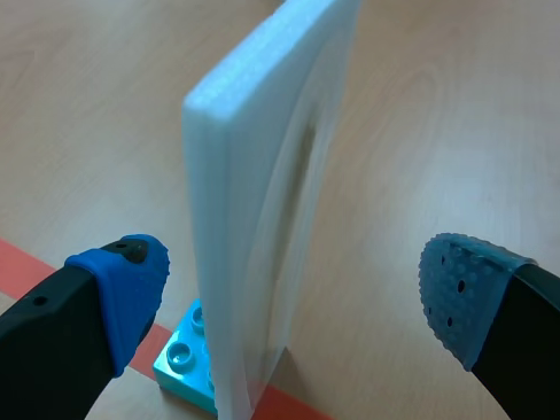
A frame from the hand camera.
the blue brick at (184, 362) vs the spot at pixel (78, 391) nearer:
The spot at pixel (78, 391).
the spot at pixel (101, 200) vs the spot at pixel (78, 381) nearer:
The spot at pixel (78, 381).
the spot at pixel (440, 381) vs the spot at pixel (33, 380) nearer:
The spot at pixel (33, 380).
